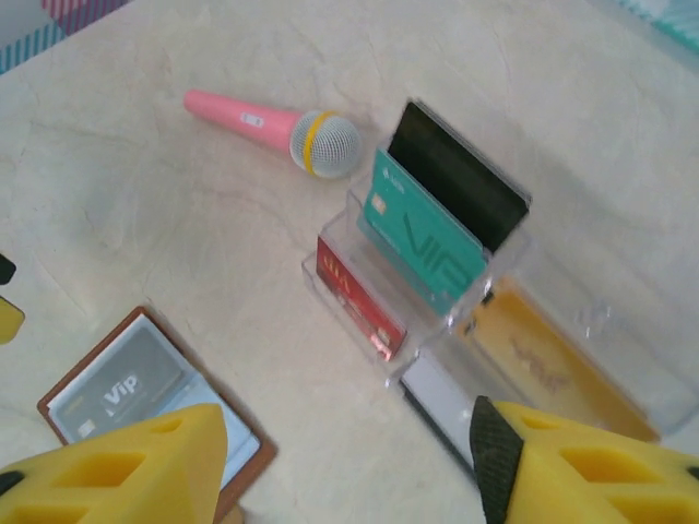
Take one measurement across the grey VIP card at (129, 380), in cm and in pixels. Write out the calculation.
Real span: about 9.4 cm
Edges: (67, 440), (169, 343)
Span in pixels = sqrt((169 - 67)^2 + (440 - 343)^2) = 141 px
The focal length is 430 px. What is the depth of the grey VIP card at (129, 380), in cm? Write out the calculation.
Distance = focal length * real span / span in pixels = 430 * 9.4 / 141 = 28.7 cm
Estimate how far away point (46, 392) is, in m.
0.325
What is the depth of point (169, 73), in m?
0.432
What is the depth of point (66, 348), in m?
0.336
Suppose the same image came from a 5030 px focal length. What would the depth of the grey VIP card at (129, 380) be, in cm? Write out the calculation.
Distance = focal length * real span / span in pixels = 5030 * 9.4 / 141 = 335.3 cm
